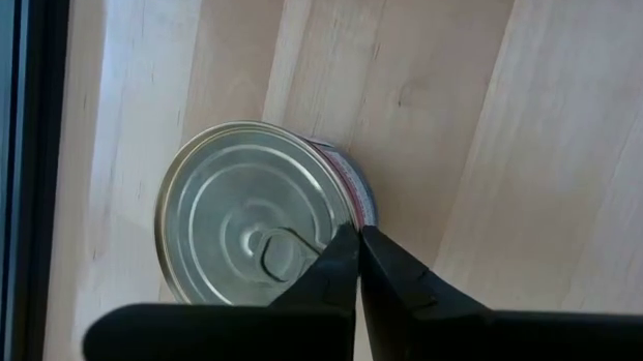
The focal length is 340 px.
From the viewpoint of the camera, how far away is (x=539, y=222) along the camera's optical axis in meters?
0.109

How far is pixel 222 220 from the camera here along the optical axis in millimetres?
115

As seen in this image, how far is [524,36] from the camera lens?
4.17 inches

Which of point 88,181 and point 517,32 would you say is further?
point 88,181

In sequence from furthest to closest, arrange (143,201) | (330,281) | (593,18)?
(143,201) → (593,18) → (330,281)

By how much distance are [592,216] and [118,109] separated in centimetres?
20.1

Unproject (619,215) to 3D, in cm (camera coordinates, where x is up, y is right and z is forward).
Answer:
(-1.1, 9.3, 10.2)

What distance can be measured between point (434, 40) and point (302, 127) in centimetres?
5.7

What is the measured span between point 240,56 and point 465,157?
0.098 metres

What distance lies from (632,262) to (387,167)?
0.267ft

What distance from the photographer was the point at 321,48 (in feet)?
0.422

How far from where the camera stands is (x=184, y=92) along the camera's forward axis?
0.497 feet

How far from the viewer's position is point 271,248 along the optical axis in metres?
0.111

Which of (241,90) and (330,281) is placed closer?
(330,281)

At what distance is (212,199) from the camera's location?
11.5cm

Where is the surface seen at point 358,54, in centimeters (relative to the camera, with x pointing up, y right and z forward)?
(4.7, 1.4, 12.4)

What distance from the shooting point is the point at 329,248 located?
0.086 metres

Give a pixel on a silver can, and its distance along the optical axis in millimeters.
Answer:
(263,214), 112 millimeters
